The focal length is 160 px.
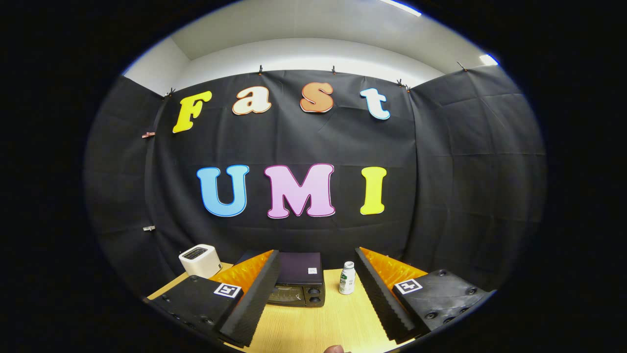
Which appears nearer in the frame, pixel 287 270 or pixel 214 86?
pixel 287 270

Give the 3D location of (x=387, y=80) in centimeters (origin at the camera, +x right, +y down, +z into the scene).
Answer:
(56.7, -96.2, 95.7)

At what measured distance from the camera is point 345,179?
0.89m

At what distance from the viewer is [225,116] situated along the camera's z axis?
795 mm

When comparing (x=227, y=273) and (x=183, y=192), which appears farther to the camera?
(x=183, y=192)

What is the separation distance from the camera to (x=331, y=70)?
89.7cm

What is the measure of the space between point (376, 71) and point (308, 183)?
120.0cm

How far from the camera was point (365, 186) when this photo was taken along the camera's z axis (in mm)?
907

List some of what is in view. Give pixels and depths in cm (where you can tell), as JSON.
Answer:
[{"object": "toaster oven", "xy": [300, 287], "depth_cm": 38.8}, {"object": "white toaster", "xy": [199, 261], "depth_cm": 46.8}, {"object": "small white bottle", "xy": [347, 279], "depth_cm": 48.4}, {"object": "wooden table", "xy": [313, 323]}]

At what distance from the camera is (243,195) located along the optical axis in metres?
0.82

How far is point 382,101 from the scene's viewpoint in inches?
35.97

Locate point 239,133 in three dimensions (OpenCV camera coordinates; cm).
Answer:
(-45.3, -32.9, 81.6)

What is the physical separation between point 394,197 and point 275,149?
78.3 cm

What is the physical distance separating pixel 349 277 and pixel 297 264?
199 millimetres

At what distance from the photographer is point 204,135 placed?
778 mm

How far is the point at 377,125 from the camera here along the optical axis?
91.1cm

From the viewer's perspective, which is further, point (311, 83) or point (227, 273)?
point (311, 83)

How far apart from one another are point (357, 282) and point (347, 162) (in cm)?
71.6
